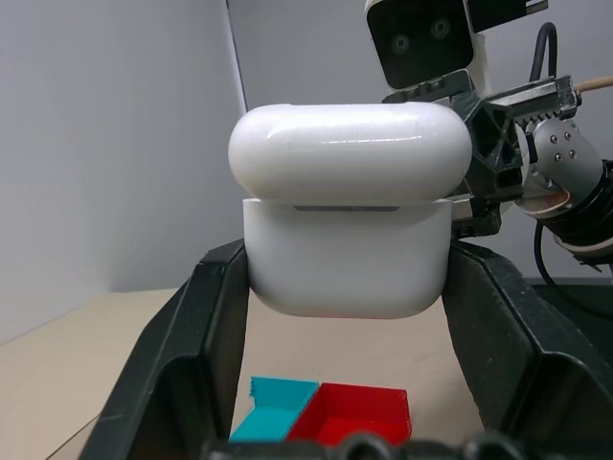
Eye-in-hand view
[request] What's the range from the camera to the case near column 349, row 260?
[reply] Estimated at 8.9 centimeters.
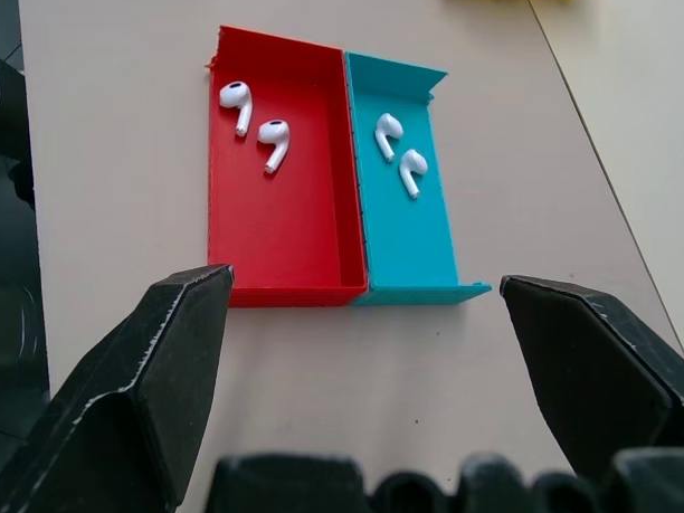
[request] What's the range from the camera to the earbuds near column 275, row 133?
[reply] Estimated at 24.4 centimeters.
